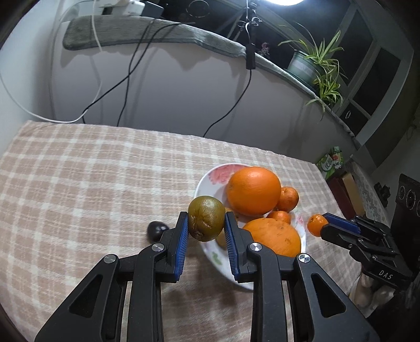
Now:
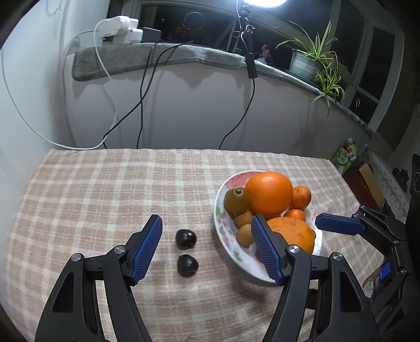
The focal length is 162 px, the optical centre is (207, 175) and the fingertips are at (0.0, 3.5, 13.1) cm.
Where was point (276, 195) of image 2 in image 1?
[263, 193]
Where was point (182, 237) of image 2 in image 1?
[154, 231]
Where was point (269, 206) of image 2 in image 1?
[254, 205]
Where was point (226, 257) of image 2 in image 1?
[202, 257]
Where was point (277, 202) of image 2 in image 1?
[262, 201]
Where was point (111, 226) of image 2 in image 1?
[77, 211]
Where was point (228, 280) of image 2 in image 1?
[203, 283]
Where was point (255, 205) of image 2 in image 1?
[239, 201]
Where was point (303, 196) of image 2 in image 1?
[291, 198]
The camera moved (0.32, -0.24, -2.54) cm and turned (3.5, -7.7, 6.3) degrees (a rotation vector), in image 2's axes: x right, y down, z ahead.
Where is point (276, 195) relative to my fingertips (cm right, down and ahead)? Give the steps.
Match in image 1: (263, 193)
Lens distortion: too large to triangulate
Estimated depth ~ 19.6 cm
Right of the camera ~ 9.1 cm
Down from the camera ~ 2.6 cm
Offset = (right, down, depth) - fingertips = (9.1, 2.6, 19.6) - (0.0, 3.5, 13.1) = (9.1, -0.9, 6.5) cm
Would the fingertips close on that exact spot? no
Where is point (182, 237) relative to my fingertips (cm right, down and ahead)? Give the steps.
Match in image 1: (154, 231)
Lens distortion: small
Corrected for the turn = (154, 231) rotated by (-3.5, 7.7, -6.3) degrees = (183, 245)
Disparity in y = 245 - 237 = 8 px, too small to triangulate
Estimated depth ~ 17.3 cm
Right of the camera ~ -2.8 cm
Down from the camera ~ 7.1 cm
Offset = (right, down, depth) - fingertips = (-2.8, 7.1, 17.3) - (0.0, 3.5, 13.1) = (-2.8, 3.6, 4.2) cm
Would the fingertips close on that exact spot? no
